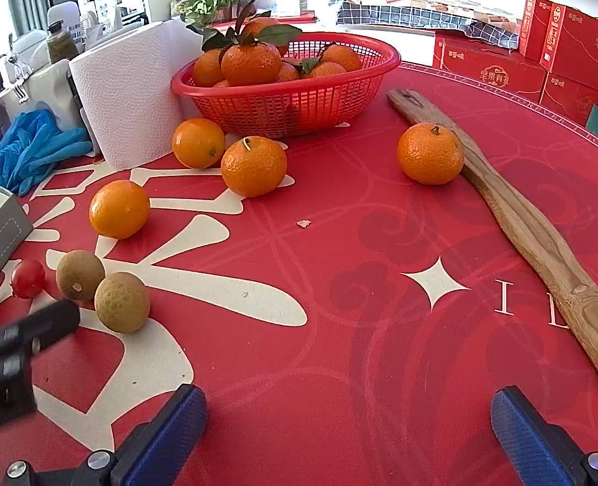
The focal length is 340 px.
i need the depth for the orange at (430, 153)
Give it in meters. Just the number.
0.167

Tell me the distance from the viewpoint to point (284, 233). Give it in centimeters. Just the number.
16.7

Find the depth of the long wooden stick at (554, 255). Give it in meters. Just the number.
0.130

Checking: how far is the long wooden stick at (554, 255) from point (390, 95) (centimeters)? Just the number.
19.1

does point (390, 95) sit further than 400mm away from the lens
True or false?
False.

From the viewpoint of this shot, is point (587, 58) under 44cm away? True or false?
False.

